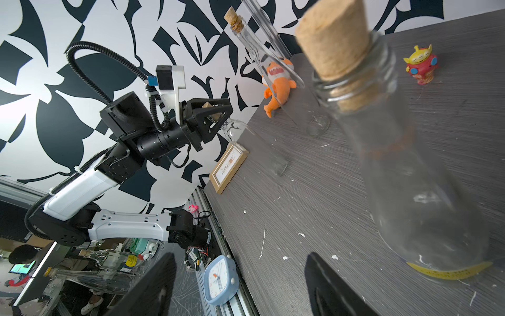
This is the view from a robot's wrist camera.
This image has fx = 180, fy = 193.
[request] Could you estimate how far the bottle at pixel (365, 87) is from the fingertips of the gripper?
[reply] Approximately 0.09 m.
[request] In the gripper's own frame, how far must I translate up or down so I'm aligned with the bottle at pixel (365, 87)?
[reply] Up: 0.08 m.
